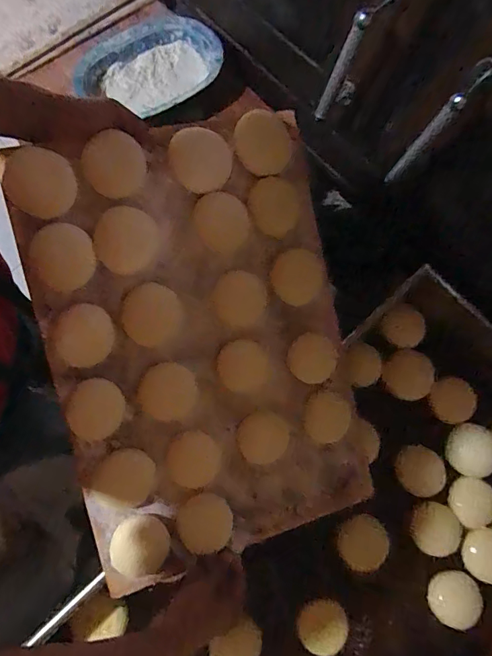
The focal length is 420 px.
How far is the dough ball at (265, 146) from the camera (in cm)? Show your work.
Edge pixels: (262, 108), (262, 176)
Physical size ≈ 9.8 cm
Apparent size = 176 - 108 = 68 px
Depth = focal length * physical size / apparent size = 420 * 9.8 / 68 = 60.5 cm
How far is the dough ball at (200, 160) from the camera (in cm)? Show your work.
Edge pixels: (200, 126), (200, 194)
Physical size ≈ 9.4 cm
Apparent size = 194 - 126 = 68 px
Depth = focal length * physical size / apparent size = 420 * 9.4 / 68 = 58.1 cm
